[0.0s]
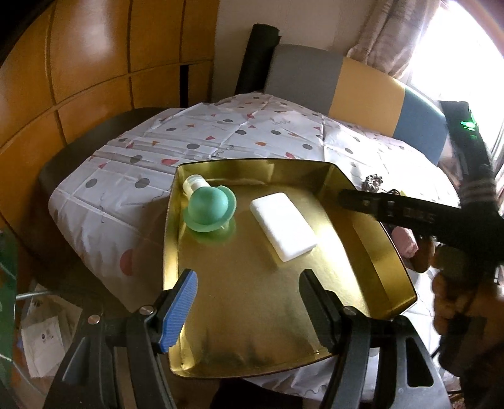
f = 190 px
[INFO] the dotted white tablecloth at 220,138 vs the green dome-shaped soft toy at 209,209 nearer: the green dome-shaped soft toy
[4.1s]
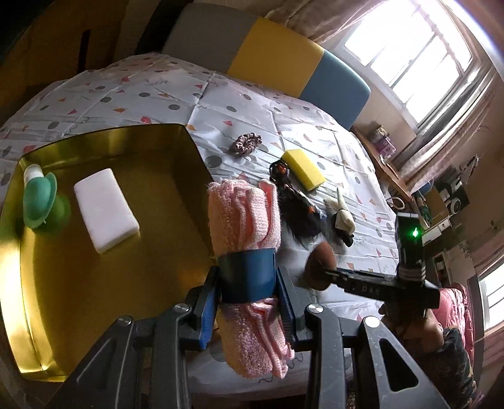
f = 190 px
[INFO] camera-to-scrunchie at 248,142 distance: 14.6 inches
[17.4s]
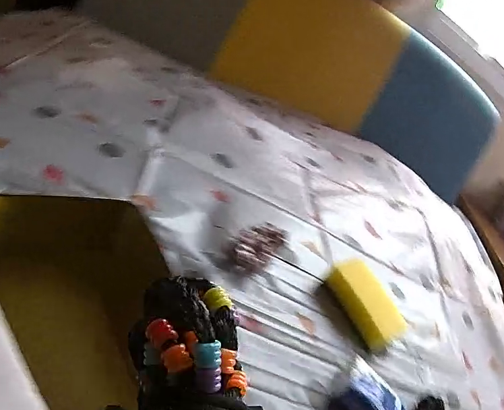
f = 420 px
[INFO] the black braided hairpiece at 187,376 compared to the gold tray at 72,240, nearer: the black braided hairpiece
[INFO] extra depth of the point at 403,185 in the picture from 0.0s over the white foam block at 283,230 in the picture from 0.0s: 8.3 inches
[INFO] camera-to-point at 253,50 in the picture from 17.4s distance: 37.4 inches
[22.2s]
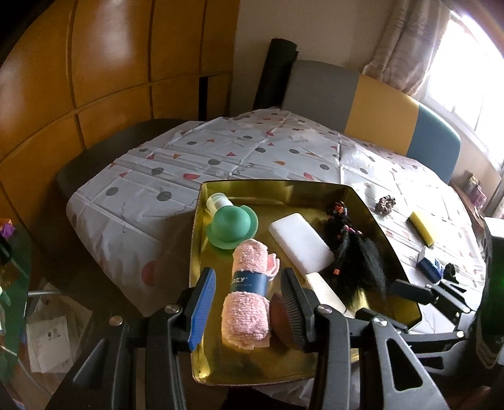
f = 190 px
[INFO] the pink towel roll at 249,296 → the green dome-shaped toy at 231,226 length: 4.0 inches
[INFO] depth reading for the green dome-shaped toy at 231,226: 10.1 inches
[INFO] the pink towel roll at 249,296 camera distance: 7.3 inches
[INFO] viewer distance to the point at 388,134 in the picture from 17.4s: 40.4 inches
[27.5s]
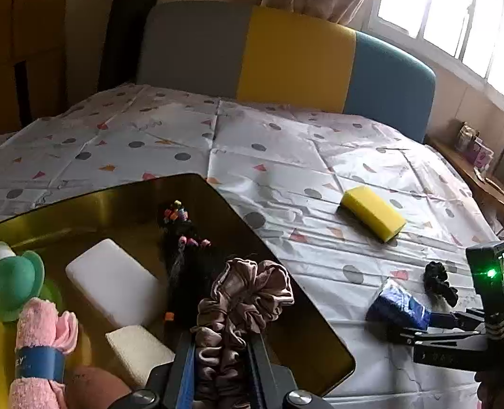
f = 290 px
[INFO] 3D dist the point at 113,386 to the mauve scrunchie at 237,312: 4.2 inches
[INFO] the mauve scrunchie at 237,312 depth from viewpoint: 4.5 inches
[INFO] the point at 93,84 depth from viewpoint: 47.9 inches
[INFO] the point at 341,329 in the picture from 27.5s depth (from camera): 10.4 inches
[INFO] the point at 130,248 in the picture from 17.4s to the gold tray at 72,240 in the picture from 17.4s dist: 1.8 inches
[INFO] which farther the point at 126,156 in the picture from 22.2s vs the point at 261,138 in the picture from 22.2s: the point at 261,138 in the picture from 22.2s
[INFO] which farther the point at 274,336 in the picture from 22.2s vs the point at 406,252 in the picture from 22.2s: the point at 406,252 in the picture from 22.2s
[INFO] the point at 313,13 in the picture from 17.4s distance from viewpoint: 36.6 inches
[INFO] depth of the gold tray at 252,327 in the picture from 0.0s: 7.2 inches
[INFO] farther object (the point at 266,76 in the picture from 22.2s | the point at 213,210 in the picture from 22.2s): the point at 266,76 in the picture from 22.2s
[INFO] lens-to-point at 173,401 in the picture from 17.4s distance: 3.9 inches
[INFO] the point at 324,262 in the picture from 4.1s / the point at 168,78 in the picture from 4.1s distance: 23.7 inches
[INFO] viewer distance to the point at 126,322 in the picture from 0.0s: 2.6 inches
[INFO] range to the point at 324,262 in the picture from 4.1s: 9.6 inches
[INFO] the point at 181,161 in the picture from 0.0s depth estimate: 14.4 inches
